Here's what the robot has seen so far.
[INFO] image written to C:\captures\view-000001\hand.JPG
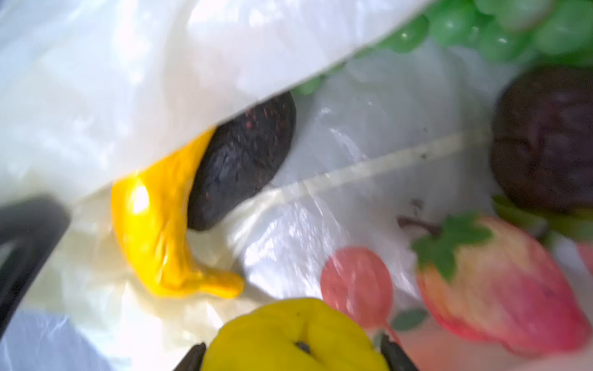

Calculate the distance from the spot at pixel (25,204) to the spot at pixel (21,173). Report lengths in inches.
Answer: Best guess: 0.4 inches.
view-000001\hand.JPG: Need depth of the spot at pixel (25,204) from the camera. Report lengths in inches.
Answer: Maybe 3.5 inches.
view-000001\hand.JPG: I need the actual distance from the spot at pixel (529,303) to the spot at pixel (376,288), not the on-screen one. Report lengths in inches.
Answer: Just about 2.7 inches.
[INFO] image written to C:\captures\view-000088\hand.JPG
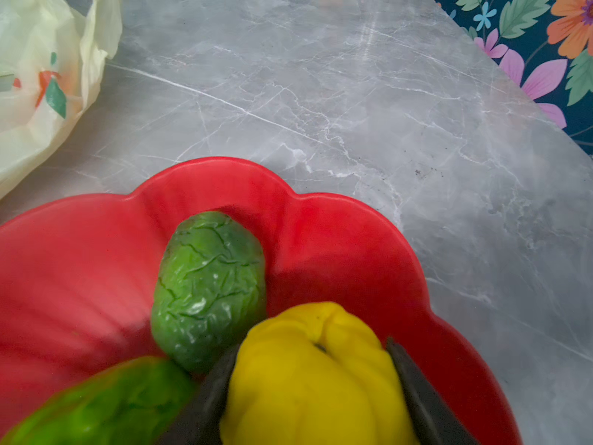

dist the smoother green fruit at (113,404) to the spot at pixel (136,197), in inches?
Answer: It's about 3.4 inches.
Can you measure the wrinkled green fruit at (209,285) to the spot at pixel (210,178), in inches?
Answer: Estimated: 2.4 inches.
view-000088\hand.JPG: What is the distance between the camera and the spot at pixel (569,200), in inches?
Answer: Roughly 8.3 inches from the viewpoint.
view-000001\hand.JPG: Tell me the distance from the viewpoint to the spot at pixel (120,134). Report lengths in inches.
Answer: It's about 3.0 inches away.
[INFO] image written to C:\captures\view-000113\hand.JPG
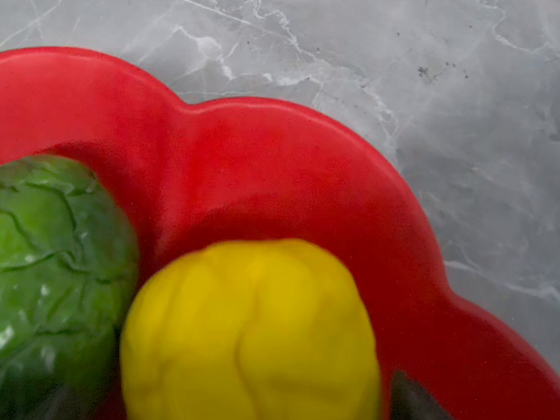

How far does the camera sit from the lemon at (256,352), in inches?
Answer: About 3.5 inches.
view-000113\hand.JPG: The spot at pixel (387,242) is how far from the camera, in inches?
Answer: Close to 5.0 inches.
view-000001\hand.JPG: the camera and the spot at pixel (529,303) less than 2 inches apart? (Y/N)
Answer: N
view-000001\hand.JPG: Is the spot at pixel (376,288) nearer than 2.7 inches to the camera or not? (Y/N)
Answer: N
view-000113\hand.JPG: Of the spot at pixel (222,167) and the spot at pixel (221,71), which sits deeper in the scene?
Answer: The spot at pixel (221,71) is further.
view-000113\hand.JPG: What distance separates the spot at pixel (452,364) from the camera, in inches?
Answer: Estimated at 4.9 inches.
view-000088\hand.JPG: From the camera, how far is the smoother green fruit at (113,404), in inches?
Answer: About 3.6 inches from the camera.
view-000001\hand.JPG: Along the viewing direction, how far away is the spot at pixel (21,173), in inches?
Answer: 3.3 inches or so.
